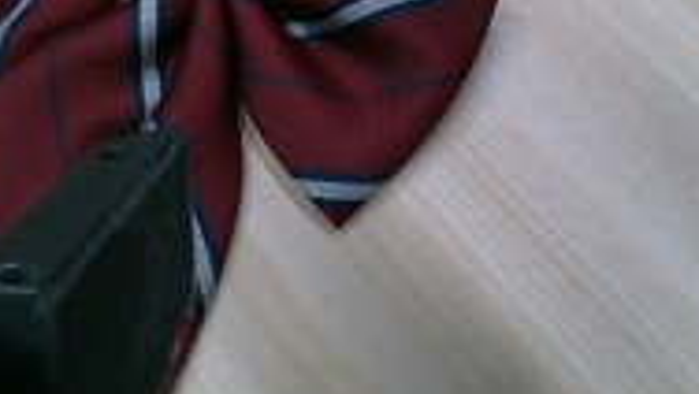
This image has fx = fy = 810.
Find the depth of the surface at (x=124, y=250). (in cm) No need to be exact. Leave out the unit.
8

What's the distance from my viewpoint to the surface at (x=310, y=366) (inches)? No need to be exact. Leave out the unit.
6

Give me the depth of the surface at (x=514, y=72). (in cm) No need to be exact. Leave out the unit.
17

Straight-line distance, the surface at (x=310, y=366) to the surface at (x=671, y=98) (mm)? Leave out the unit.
91

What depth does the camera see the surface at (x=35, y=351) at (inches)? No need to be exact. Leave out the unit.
3

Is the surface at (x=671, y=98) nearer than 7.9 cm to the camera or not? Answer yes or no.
no

